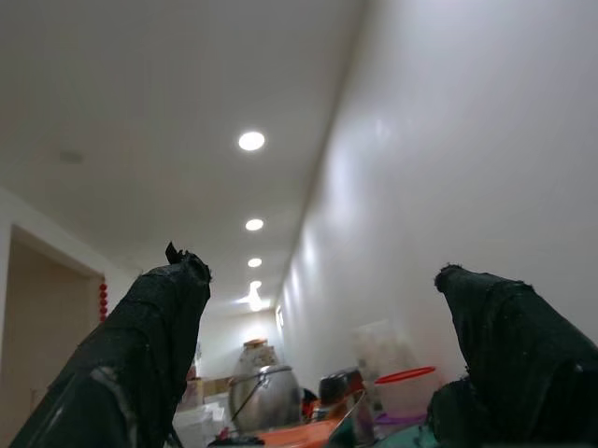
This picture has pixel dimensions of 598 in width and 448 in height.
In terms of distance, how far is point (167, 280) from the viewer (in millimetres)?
82

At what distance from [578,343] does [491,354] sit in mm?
18

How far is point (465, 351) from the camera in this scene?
0.089m

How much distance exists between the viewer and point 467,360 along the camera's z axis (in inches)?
3.48

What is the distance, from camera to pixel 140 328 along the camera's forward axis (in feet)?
0.219

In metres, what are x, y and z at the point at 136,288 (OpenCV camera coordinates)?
(-0.034, 0.013, 0.078)

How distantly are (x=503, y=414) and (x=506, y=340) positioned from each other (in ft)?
0.050

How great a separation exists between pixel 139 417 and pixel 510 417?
69mm

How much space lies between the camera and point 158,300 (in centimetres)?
7.4

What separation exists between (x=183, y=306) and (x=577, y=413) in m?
0.076

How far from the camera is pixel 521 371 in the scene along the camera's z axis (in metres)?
0.071

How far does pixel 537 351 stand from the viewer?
0.223 feet

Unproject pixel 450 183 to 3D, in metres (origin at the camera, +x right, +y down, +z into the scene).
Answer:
(0.328, -0.095, 0.853)

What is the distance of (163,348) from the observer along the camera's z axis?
0.233 ft

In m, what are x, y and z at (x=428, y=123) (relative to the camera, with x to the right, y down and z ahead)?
(0.297, -0.243, 0.909)

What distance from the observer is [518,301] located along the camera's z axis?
75 millimetres

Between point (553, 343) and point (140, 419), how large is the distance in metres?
0.072

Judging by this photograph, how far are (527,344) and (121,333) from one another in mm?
73
